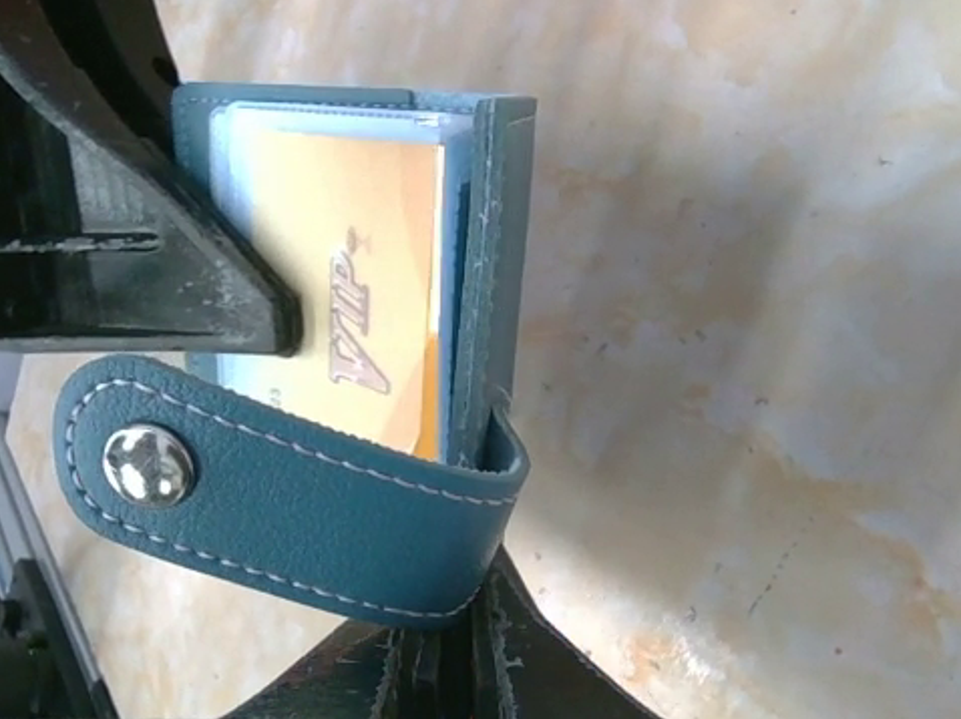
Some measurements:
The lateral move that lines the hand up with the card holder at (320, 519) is 1.3 cm left.
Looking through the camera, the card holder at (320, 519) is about 9.4 cm away.
